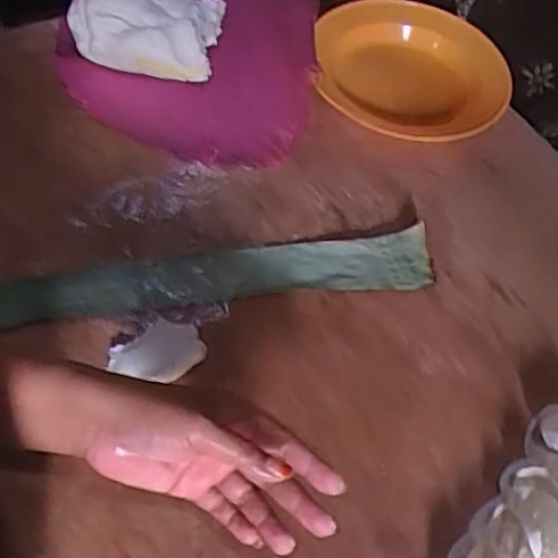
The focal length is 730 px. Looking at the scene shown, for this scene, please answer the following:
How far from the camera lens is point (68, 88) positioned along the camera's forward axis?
74.3 cm

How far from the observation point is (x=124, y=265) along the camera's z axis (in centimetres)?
62.8

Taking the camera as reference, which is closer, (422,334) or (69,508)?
(69,508)

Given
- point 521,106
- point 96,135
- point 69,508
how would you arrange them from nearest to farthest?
point 69,508
point 96,135
point 521,106

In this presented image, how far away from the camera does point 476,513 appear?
0.536m

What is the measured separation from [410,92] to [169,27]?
0.293m

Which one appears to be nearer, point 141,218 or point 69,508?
point 69,508

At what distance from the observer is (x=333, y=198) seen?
0.701 m

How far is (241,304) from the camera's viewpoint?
610 mm

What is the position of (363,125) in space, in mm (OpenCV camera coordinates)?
(86, -157, 739)

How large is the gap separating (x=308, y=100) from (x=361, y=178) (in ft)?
0.322

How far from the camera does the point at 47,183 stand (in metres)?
0.660

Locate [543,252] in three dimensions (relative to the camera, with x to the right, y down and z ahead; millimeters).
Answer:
(244, -24, 672)

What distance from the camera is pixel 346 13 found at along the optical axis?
2.711ft

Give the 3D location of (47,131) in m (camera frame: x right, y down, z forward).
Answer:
(-0.226, -0.144, 0.701)

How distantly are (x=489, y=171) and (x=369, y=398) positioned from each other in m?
0.281

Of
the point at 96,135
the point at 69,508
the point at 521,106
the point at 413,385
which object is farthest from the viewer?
the point at 521,106

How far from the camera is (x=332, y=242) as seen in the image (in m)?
0.665

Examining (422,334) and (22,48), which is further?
(22,48)

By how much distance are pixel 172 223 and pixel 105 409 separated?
270mm

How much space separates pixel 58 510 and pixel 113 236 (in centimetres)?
23.8

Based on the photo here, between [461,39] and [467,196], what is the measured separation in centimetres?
22.9

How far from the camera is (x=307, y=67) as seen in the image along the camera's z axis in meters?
0.714
